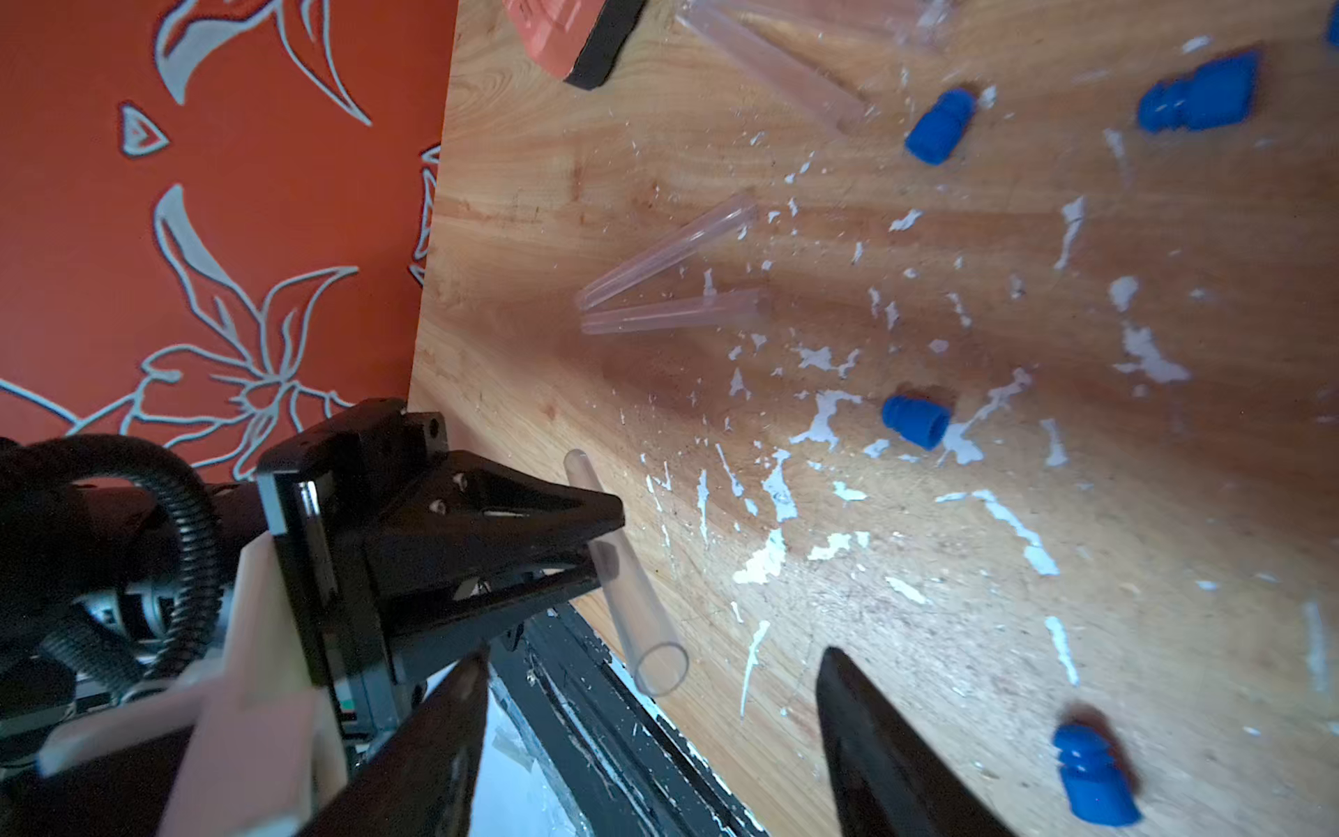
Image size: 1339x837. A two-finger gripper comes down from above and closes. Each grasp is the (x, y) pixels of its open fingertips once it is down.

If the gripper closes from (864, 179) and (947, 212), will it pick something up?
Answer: No

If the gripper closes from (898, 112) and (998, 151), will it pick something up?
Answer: Yes

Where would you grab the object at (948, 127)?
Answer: [[901, 116], [992, 143]]

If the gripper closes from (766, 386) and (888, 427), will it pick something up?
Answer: No

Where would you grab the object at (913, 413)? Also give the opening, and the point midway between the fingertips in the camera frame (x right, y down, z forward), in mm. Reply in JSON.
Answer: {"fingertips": [[901, 468], [930, 370]], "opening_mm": 37, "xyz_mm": [101, 4, 182]}

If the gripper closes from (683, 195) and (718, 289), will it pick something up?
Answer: Yes

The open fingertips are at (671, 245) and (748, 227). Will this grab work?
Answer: No

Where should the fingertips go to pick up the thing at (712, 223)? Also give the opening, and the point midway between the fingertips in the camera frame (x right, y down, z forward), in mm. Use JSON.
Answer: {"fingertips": [[670, 287], [672, 219]], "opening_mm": 38, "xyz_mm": [10, -86, 281]}

